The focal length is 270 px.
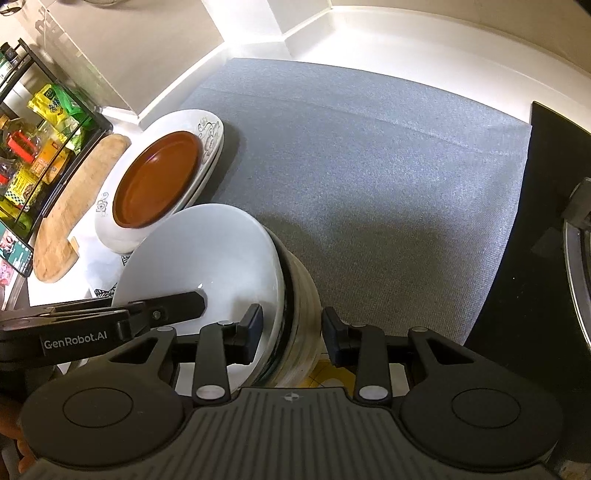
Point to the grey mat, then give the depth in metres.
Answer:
(369, 166), 0.249 metres

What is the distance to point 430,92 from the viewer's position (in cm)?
26.0

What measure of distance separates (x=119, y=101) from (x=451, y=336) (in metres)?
0.581

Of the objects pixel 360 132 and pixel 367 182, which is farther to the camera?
pixel 360 132

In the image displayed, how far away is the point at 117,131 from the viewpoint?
0.521 meters

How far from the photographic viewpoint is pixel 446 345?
7.3 cm

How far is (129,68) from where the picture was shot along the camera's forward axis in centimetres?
32.2

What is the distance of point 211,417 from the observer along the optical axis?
1.89 inches

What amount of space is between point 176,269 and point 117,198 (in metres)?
0.254

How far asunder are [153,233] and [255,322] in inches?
3.57

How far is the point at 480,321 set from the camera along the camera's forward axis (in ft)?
0.535

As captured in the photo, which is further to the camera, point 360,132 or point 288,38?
point 288,38

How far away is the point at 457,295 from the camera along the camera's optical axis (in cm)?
17.6

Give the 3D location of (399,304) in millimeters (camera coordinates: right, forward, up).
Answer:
(79, 190, -43)

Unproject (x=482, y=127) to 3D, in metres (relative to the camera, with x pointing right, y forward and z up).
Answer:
(0.202, 0.220, 0.126)

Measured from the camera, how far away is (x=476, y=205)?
0.635 ft

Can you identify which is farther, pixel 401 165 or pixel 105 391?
pixel 401 165

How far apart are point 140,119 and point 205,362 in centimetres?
46.1
